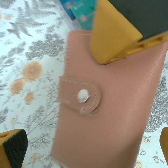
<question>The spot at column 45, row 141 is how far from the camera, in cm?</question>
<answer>~23.1 cm</answer>
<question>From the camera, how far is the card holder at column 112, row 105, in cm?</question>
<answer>~9.1 cm</answer>
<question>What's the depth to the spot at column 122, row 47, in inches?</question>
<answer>~3.0 in</answer>
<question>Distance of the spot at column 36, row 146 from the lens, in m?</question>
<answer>~0.233 m</answer>
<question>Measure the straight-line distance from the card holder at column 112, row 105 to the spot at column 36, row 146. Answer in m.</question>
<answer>~0.195 m</answer>
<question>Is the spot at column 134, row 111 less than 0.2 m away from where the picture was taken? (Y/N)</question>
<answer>Y</answer>
